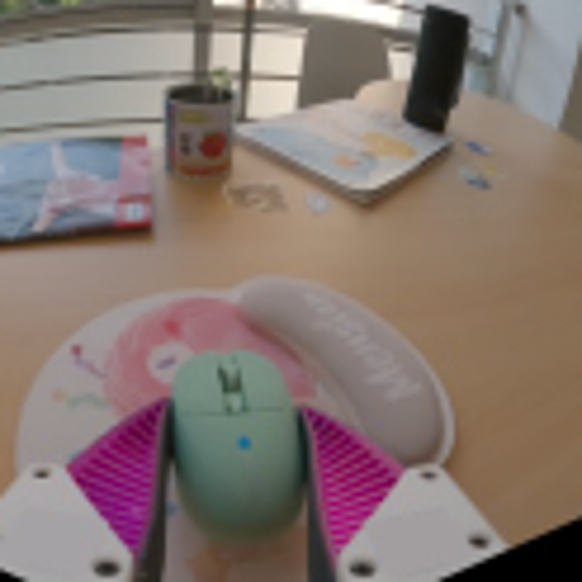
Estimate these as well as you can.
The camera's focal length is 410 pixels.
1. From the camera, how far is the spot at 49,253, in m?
0.296 m from the camera.
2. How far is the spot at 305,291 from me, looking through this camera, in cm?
The camera is 28.4 cm from the spot at 305,291.
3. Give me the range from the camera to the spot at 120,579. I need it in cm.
It's about 6.0 cm away.
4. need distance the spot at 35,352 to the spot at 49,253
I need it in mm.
Roughly 103 mm.
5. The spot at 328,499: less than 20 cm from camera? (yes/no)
yes
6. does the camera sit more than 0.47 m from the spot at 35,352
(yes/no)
no
